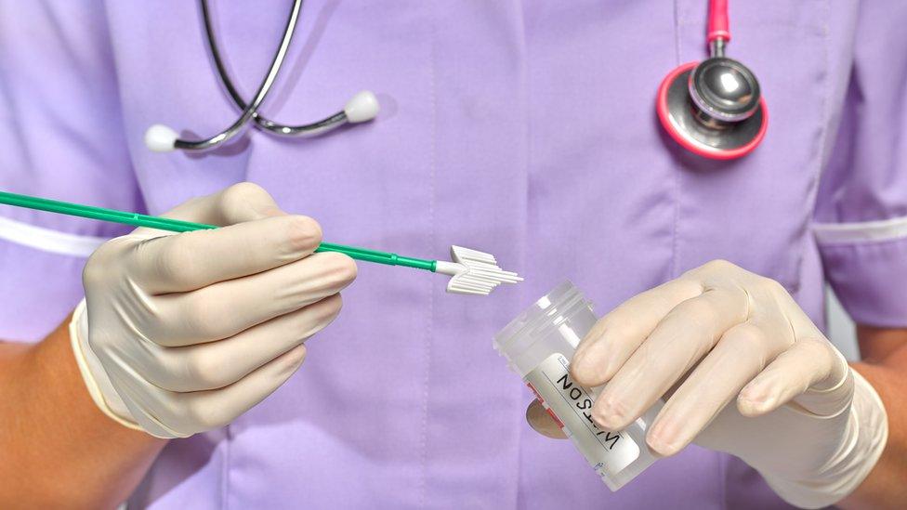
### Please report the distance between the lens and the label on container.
The depth at the label on container is 18.1 inches.

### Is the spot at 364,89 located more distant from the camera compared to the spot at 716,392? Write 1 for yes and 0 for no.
1

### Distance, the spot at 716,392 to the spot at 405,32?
The distance separating the spot at 716,392 and the spot at 405,32 is roughly 7.5 inches.

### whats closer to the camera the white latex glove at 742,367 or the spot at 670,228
Checking the white latex glove at 742,367 against the spot at 670,228, the one with less depth is the white latex glove at 742,367.

